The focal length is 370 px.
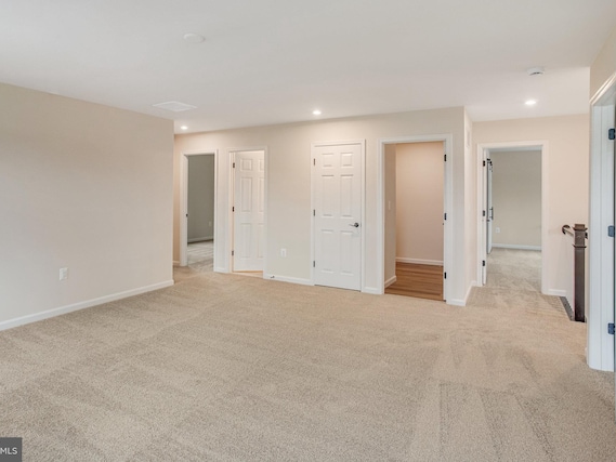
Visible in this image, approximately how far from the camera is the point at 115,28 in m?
2.42

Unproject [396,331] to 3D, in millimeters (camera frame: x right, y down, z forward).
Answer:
(855, 974, 3662)

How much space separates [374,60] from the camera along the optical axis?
302 cm

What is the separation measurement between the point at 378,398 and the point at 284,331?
4.53 ft

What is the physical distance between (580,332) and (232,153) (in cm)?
509

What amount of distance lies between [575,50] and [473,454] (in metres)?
2.89

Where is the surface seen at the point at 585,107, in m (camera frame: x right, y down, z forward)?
(3.36, -1.50, 4.69)

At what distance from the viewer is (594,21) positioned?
95.0 inches

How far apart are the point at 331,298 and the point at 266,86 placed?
267cm

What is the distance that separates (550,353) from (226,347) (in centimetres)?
272

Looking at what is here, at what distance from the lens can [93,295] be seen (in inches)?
172

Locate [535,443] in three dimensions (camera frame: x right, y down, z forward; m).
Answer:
(1.18, 1.11, 2.01)

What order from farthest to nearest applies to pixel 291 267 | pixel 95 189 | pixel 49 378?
pixel 291 267
pixel 95 189
pixel 49 378

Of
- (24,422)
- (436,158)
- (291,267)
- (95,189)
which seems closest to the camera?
(24,422)

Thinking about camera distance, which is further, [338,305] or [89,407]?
[338,305]

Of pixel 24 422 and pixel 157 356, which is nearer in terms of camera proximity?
pixel 24 422

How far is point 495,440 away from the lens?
6.61 feet

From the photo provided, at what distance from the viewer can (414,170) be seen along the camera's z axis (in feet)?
25.0

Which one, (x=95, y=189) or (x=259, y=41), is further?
(x=95, y=189)

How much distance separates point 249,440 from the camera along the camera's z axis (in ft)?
6.42

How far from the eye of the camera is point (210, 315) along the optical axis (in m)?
4.07

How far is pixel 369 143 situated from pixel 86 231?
12.1 feet

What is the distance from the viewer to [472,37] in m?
2.62
